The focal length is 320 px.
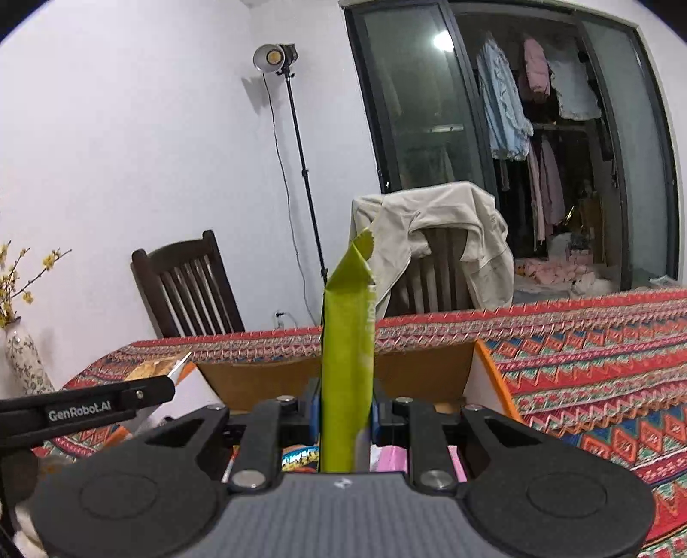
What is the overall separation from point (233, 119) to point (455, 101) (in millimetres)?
1298

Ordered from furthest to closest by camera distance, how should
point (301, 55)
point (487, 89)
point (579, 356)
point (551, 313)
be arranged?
1. point (487, 89)
2. point (301, 55)
3. point (551, 313)
4. point (579, 356)

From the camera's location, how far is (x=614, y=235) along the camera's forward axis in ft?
7.95

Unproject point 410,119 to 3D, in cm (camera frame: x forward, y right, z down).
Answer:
(165.4, 40.1, -115.2)

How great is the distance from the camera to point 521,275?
283.6cm

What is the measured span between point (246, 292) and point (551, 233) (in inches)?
120.48

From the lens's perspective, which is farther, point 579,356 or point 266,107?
point 266,107

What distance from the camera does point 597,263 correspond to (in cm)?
273.9

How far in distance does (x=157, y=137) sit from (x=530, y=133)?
2.38 metres

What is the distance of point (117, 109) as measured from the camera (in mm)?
636

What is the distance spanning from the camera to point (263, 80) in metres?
1.45

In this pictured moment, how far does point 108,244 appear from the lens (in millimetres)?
669

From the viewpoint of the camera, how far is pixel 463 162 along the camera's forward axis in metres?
1.70

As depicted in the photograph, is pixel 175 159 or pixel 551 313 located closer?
pixel 551 313

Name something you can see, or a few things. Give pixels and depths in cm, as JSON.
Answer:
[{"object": "box", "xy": [258, 378], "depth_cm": 34.6}]

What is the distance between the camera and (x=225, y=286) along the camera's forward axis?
112.9 cm

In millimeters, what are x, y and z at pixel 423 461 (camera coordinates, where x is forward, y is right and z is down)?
(62, 17, 33)

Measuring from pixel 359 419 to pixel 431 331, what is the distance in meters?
0.40
